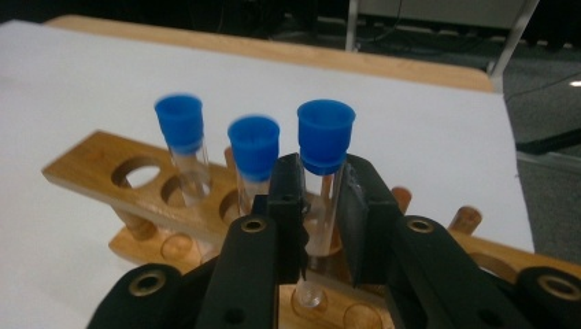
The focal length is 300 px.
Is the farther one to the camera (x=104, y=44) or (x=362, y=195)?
(x=104, y=44)

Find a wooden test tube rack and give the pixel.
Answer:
[103,170]

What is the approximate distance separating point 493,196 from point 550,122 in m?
1.39

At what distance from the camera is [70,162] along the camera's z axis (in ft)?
0.48

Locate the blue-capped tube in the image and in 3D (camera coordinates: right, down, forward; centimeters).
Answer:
[325, 147], at (0.9, -0.4, 7.2)

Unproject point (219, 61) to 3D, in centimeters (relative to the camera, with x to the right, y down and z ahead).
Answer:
(-9.5, -13.9, 40.3)

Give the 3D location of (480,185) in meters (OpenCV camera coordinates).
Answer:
(0.151, 0.017, 0.234)

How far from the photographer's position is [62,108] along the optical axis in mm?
337

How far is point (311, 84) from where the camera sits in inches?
13.86

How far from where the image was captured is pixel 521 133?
47.28 inches

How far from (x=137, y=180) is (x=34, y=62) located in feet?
1.09

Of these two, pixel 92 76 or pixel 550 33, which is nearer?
pixel 92 76

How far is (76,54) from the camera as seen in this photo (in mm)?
440

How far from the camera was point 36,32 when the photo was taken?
0.51 m

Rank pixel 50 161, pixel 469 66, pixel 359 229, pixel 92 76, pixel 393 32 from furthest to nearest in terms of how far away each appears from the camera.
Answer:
pixel 393 32
pixel 469 66
pixel 92 76
pixel 50 161
pixel 359 229

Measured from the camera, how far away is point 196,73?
0.38m

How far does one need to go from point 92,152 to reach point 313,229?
0.13 meters

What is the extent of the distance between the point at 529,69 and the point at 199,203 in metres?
1.99

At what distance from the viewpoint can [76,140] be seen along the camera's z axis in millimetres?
295
